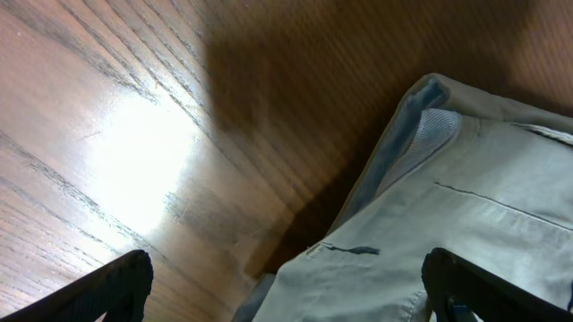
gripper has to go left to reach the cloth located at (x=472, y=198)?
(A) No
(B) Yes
A
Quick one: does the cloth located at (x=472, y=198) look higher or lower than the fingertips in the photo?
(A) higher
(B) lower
A
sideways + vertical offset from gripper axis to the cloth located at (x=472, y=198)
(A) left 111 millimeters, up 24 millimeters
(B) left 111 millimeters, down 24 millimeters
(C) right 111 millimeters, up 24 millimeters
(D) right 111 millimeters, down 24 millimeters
D
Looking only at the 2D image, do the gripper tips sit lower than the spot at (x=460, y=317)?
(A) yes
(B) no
B
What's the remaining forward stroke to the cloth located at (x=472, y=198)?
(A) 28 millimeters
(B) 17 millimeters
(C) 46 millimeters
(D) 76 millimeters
D
